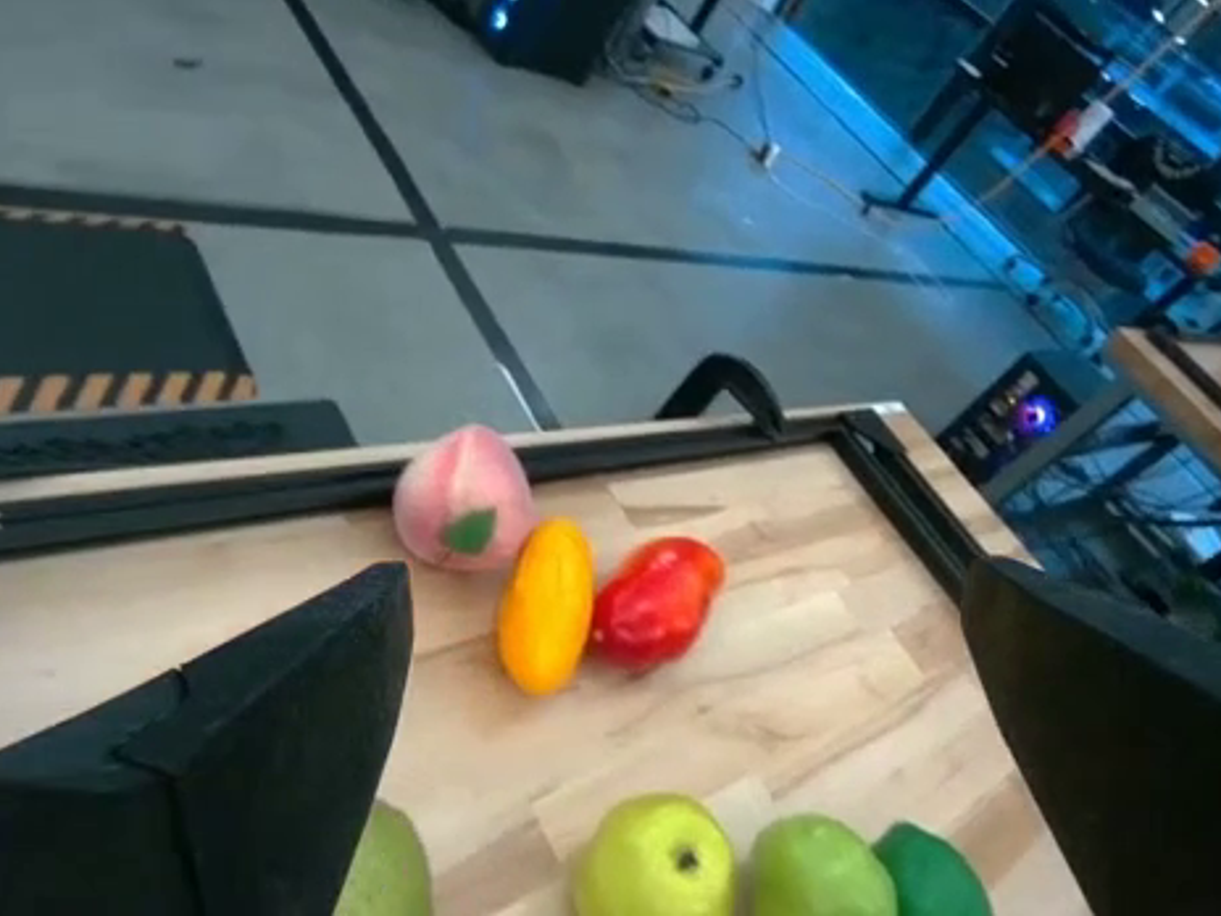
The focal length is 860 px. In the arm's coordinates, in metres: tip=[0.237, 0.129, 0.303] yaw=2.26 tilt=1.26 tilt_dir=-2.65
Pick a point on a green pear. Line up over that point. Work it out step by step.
Green pear: at (659, 864)
Going straight down, the gripper lands: below the picture
Gap right in the picture: about 0.160 m
Gap up in the picture: about 0.092 m
Picture right, in the arm's axes = (cos(yaw), sin(yaw)) = (cos(2.26), sin(2.26)) = (-0.636, 0.772)
Picture up, in the arm's axes = (-sin(yaw), cos(yaw)) = (-0.772, -0.636)
Move = gap right * picture right + gap up * picture up = 0.160 * (-0.636, 0.772) + 0.092 * (-0.772, -0.636) = (-0.173, 0.065) m
New position = tip + move = (0.237, 0.129) + (-0.173, 0.065) = (0.064, 0.194) m
Distance to move = sqrt((-0.173)^2 + 0.065^2) = 0.185 m
Lined up before the move (within 0.02 m)? 0.185 >= 0.02, so no
